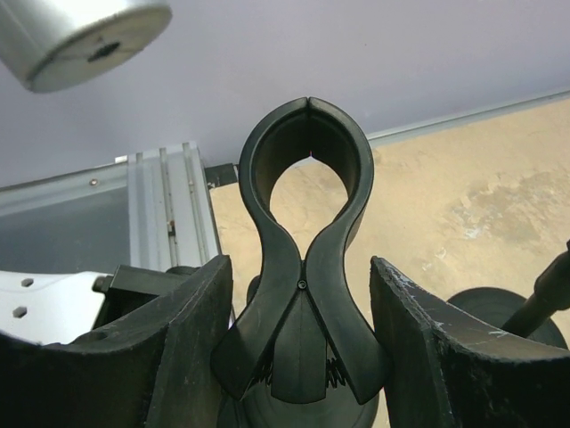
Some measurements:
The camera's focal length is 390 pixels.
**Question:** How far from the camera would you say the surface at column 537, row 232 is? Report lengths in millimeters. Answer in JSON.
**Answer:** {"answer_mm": 384}

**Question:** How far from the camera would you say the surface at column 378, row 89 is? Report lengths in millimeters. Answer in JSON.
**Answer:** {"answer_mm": 506}

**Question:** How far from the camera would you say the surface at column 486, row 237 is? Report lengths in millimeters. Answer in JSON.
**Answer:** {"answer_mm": 386}

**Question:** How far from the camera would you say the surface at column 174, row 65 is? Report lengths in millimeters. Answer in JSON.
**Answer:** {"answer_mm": 422}

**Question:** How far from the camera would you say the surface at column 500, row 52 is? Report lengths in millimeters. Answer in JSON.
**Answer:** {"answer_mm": 506}

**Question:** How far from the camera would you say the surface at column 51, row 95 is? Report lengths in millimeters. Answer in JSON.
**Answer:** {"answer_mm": 417}

